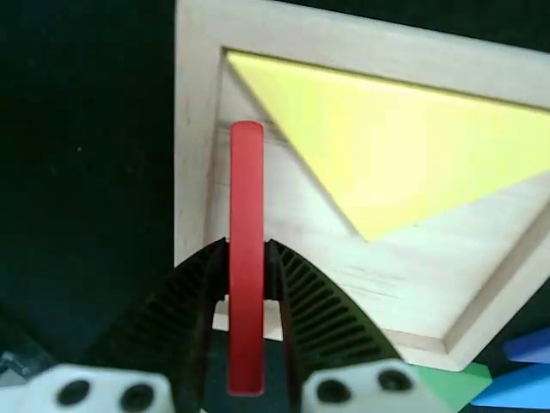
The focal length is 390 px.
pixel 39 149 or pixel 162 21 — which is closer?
pixel 162 21

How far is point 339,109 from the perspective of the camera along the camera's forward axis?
10.2 centimetres

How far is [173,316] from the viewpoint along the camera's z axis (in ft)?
0.31

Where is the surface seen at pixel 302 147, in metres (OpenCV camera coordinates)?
(0.009, -0.015, 0.110)

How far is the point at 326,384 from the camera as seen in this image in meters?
0.07

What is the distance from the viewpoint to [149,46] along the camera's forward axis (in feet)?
0.33

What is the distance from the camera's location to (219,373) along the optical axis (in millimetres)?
193

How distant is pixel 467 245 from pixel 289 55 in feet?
0.28

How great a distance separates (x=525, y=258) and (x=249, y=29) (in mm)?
113

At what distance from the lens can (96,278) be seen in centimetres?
15.8

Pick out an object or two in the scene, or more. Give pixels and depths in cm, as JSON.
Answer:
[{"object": "square wooden tray", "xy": [193, 130], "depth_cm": 11.1}, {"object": "yellow triangle", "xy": [387, 146], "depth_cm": 10.8}]

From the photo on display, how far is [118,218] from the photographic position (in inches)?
5.43

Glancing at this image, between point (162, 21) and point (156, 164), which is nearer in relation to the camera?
point (162, 21)

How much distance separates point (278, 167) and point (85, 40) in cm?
6.1

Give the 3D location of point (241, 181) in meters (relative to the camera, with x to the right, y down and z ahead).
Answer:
(-0.008, -0.005, 0.108)

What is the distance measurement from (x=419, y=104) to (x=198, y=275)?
7.5 centimetres

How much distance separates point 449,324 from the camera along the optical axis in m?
0.16
